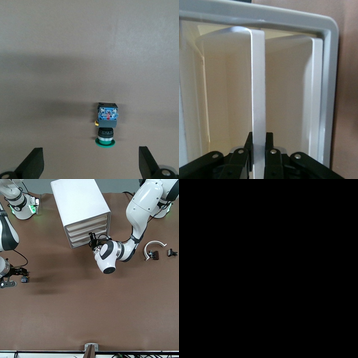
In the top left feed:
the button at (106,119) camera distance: 28.2 cm.
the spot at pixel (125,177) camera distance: 34.2 cm.
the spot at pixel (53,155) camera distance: 33.7 cm.
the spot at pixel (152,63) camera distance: 28.3 cm.
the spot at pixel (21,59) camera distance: 29.5 cm.
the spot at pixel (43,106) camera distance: 31.4 cm.
